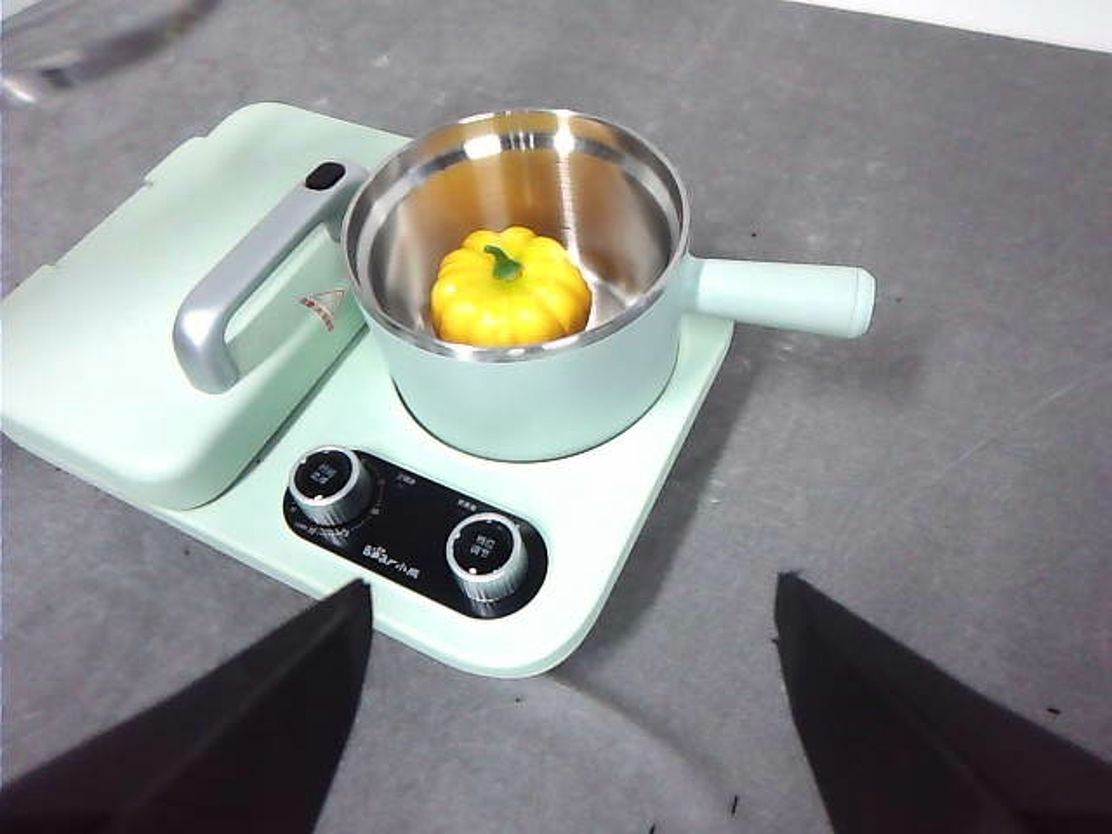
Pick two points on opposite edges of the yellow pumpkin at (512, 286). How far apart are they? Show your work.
True span ~ 7.6 cm
Edges: (432, 292), (586, 282)
Span in pixels = sqrt((586 - 432)**2 + (292 - 282)**2) = 154 px
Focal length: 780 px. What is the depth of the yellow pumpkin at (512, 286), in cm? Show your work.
Distance from the camera = focal length * true span / span in pixels = 780 * 7.6 / 154 = 38.5 cm
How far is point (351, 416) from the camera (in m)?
0.401
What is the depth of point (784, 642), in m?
0.114
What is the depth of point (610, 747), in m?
0.354
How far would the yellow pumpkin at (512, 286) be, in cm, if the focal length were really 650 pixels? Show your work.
Distance from the camera = focal length * true span / span in pixels = 650 * 7.6 / 154 = 32.1 cm
